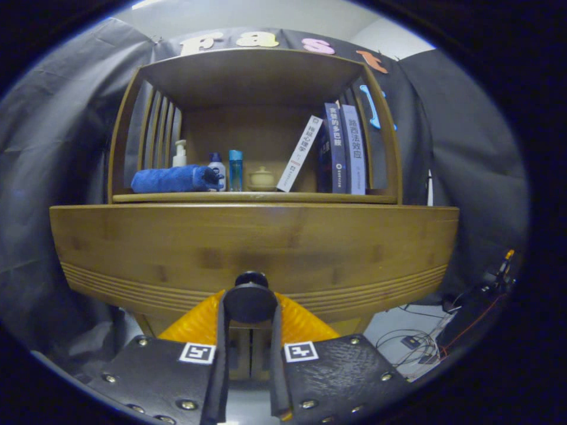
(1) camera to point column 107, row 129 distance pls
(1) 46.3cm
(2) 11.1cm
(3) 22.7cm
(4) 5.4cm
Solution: 1
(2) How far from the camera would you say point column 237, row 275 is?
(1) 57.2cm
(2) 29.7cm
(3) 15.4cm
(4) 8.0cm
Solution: 3
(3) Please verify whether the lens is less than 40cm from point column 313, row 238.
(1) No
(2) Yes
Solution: 2
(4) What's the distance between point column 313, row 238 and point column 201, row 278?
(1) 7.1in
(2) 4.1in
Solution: 2
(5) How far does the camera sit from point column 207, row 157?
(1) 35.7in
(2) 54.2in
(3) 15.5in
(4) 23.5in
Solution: 4
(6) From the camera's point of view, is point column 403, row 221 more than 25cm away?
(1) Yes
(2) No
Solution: 2
